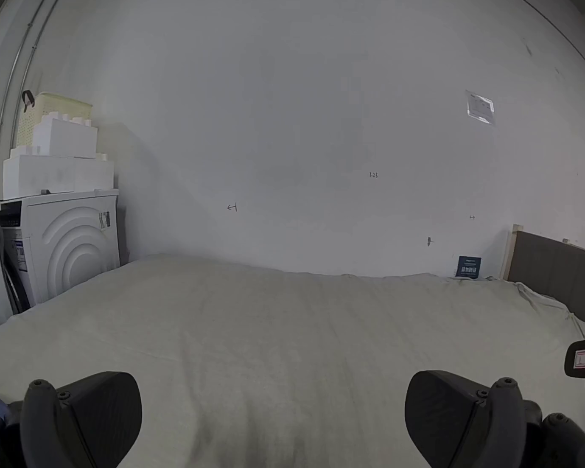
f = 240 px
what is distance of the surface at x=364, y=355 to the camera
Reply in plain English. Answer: From where the picture was taken, the surface at x=364, y=355 is about 18.1 in away.
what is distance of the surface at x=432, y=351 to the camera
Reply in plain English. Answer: From where the picture was taken, the surface at x=432, y=351 is about 18.4 in away.
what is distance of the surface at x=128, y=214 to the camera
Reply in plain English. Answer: From where the picture was taken, the surface at x=128, y=214 is about 43.5 in away.
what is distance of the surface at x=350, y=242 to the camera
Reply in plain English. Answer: From where the picture was taken, the surface at x=350, y=242 is about 43.5 in away.
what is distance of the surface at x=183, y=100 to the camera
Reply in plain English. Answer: From where the picture was taken, the surface at x=183, y=100 is about 40.0 in away.
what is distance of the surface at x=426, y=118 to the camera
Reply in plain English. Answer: From where the picture was taken, the surface at x=426, y=118 is about 39.9 in away.
